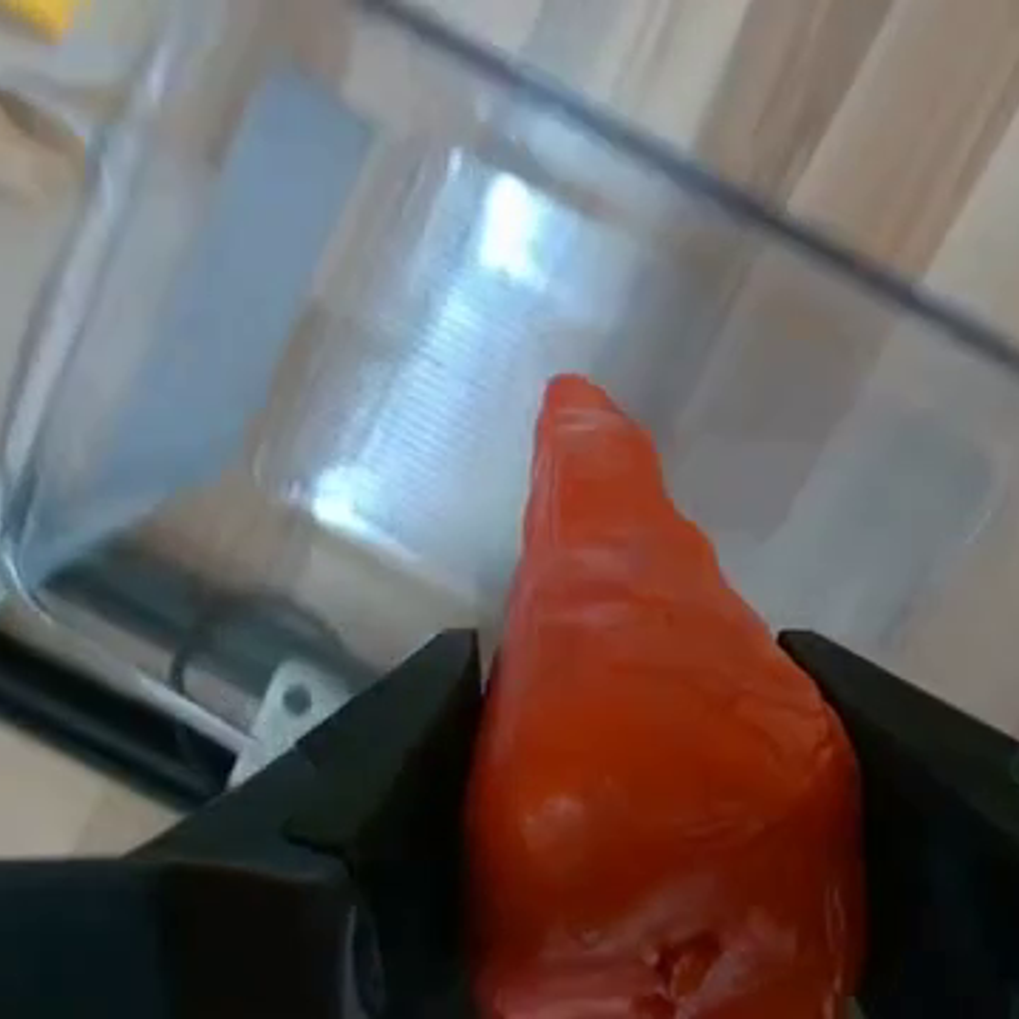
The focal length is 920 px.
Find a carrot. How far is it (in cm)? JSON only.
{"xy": [658, 706], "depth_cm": 7.9}
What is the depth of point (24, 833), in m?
0.351
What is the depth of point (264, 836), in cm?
6.1
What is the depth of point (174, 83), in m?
0.179
